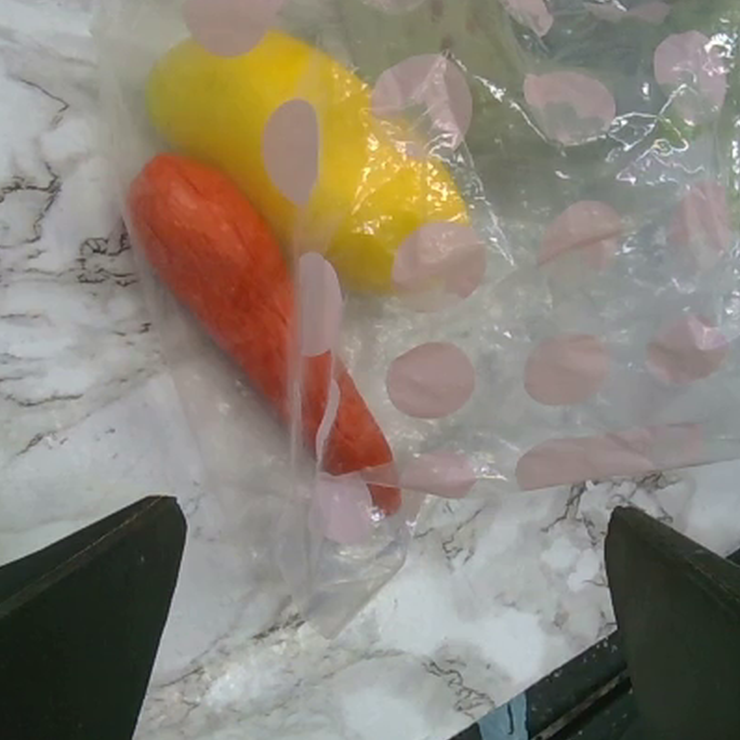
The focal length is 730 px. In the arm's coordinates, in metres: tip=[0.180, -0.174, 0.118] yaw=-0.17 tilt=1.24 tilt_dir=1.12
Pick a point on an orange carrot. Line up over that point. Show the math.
Orange carrot: pixel (203, 237)
Spot straight below the gripper: (184, 562)
Gap right in the picture: about -0.018 m (measured parallel to the ground, though from here the point appears right of the landing spot)
Gap up in the picture: about 0.090 m
Picture right, in the arm's axes = (cos(yaw), sin(yaw)) = (cos(-0.17), sin(-0.17)) = (0.986, -0.169)
Picture up, in the arm's axes = (-sin(yaw), cos(yaw)) = (0.169, 0.986)
Move = gap right * picture right + gap up * picture up = -0.018 * (0.986, -0.169) + 0.090 * (0.169, 0.986) = (-0.003, 0.092) m
New position = tip + move = (0.180, -0.174) + (-0.003, 0.092) = (0.177, -0.082) m
Length of the move = sqrt((-0.003)^2 + 0.092^2) = 0.092 m
Already lined up (within 0.02 m)? 0.092 >= 0.02, so no
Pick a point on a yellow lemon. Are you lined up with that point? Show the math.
Yellow lemon: pixel (212, 103)
Spot straight below the gripper: (184, 562)
Gap right in the picture: about -0.024 m (measured parallel to the ground, though from here the point appears right of the landing spot)
Gap up in the picture: about 0.124 m
Picture right, in the arm's axes = (cos(yaw), sin(yaw)) = (cos(-0.17), sin(-0.17)) = (0.986, -0.169)
Picture up, in the arm's axes = (-sin(yaw), cos(yaw)) = (0.169, 0.986)
Move = gap right * picture right + gap up * picture up = -0.024 * (0.986, -0.169) + 0.124 * (0.169, 0.986) = (-0.003, 0.126) m
New position = tip + move = (0.180, -0.174) + (-0.003, 0.126) = (0.177, -0.048) m
Length of the move = sqrt((-0.003)^2 + 0.126^2) = 0.126 m
Lined up (within 0.02 m)? 0.126 >= 0.02, so no
